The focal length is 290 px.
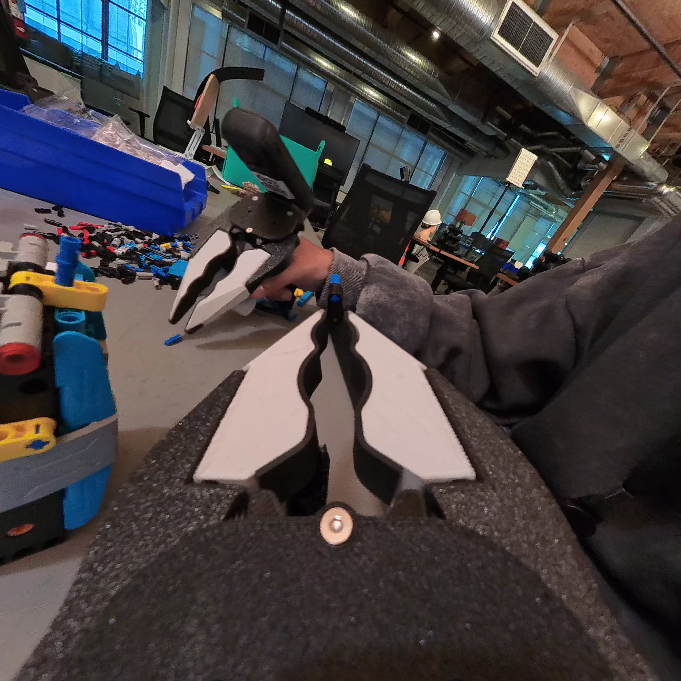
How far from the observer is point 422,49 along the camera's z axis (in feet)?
14.055

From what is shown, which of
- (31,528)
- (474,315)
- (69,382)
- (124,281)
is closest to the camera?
(69,382)

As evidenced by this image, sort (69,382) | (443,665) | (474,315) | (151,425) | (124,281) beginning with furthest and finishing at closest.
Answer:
(474,315) > (124,281) > (151,425) > (69,382) > (443,665)

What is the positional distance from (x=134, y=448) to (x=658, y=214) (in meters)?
7.117

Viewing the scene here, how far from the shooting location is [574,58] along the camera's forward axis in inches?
131.87

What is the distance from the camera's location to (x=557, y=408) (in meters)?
0.305

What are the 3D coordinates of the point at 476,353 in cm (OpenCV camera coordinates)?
(19.0, 1.8, 40.0)

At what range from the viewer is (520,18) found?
2740 mm

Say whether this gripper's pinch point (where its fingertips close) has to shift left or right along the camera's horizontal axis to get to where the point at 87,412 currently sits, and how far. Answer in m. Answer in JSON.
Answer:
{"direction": "left", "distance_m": 0.088}

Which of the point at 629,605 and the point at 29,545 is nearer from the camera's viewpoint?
the point at 29,545

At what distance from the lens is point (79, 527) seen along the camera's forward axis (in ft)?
0.435

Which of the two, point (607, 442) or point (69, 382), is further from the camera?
point (607, 442)

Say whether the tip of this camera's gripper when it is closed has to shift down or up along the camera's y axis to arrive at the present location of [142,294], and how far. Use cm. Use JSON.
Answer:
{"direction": "up", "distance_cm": 3.6}

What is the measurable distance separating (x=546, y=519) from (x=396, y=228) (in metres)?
1.489

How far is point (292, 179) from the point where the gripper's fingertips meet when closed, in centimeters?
17.9

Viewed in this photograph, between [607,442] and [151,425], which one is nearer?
[151,425]

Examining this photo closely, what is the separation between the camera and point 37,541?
11.7 centimetres

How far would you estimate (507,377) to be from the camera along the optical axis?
37.6cm

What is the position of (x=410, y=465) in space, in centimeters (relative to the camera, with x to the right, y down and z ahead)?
(1.6, 2.9, 6.6)

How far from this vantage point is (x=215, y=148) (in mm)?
2423

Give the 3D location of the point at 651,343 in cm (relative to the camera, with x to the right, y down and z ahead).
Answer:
(27.0, 0.2, 24.8)

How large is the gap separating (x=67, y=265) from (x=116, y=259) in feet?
1.025

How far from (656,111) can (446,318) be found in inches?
220.61

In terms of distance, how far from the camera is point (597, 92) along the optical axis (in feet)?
11.612

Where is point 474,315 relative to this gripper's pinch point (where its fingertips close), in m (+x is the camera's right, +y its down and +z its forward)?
(0.199, -0.023, 0.271)

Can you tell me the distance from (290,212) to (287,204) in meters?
0.013

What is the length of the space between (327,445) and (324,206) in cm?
348.9
